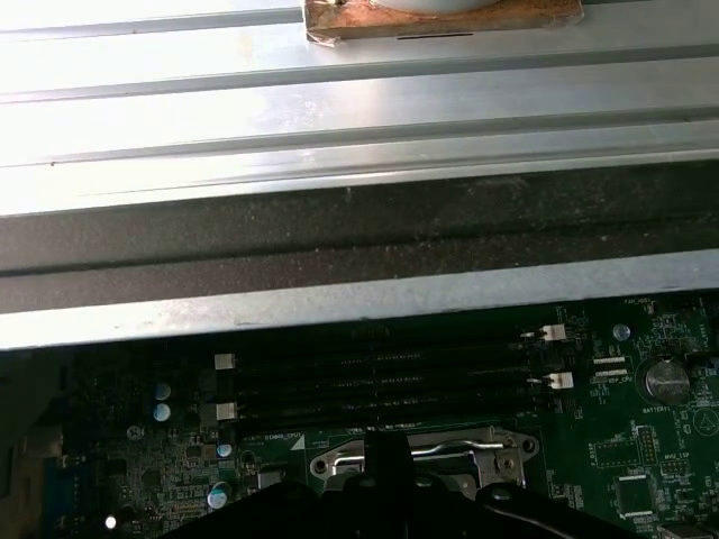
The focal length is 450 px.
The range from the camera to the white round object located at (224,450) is 19.0 centimeters.
